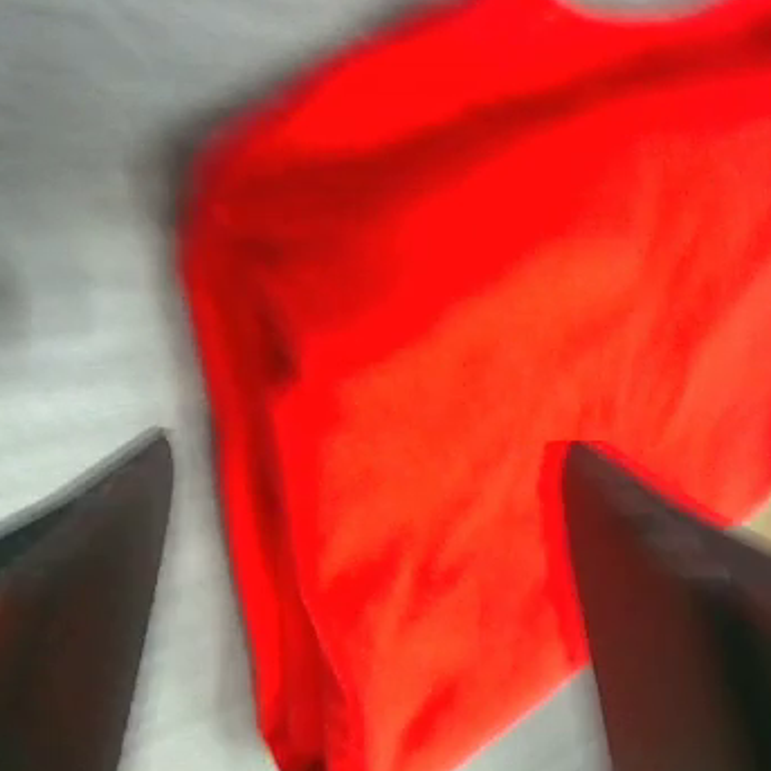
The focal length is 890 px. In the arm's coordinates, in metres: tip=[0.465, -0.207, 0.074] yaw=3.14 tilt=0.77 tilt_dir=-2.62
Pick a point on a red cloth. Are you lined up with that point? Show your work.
Red cloth: at (538, 221)
Going straight down, the gripper lands at: (254, 358)
Offset right in the image ≈ 0.072 m
Offset up in the image ≈ 0.012 m
Image right, in the arm's axes = (cos(yaw), sin(yaw)) = (cos(3.14), sin(3.14)) = (-1.000, 0.002)
Image up, in the arm's axes = (-sin(yaw), cos(yaw)) = (-0.002, -1.000)
Move = offset right × image right + offset up × image up = 0.072 × (-1.000, 0.002) + 0.012 × (-0.002, -1.000) = (-0.072, -0.012) m
Goal = tip + move = (0.465, -0.207) + (-0.072, -0.012) = (0.393, -0.219) m
Length of the move = √((-0.072)² + (-0.012)²) = 0.073 m
Lined up (within 0.02 m)? 0.073 ≥ 0.02, so no
